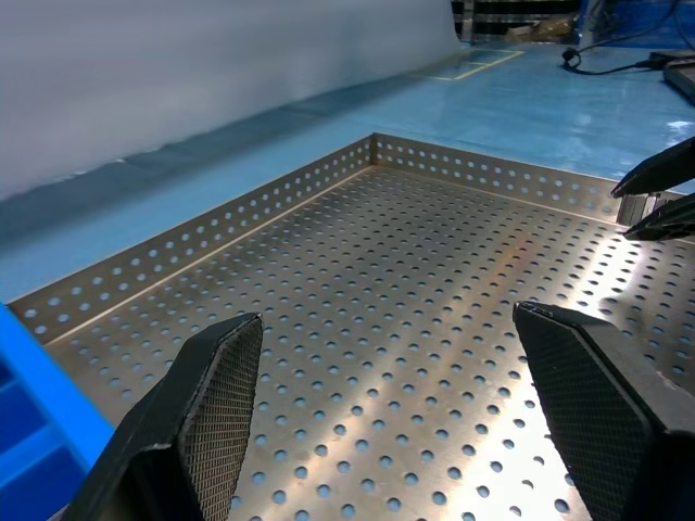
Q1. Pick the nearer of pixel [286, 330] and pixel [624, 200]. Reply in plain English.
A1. Between pixel [286, 330] and pixel [624, 200], the lens is nearest to pixel [286, 330].

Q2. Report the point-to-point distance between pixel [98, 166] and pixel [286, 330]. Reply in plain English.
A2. The distance from pixel [98, 166] to pixel [286, 330] is 437 mm.

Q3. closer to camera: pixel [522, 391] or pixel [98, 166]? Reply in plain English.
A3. Comparing pixel [522, 391] with pixel [98, 166], the nearer to the camera is pixel [522, 391].

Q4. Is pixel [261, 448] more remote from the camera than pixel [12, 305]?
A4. no

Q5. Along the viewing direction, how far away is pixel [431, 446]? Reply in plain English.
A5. The camera sees pixel [431, 446] at a depth of 212 mm.

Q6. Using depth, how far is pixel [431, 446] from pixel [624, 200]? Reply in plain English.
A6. The Euclidean distance from pixel [431, 446] to pixel [624, 200] measures 254 mm.

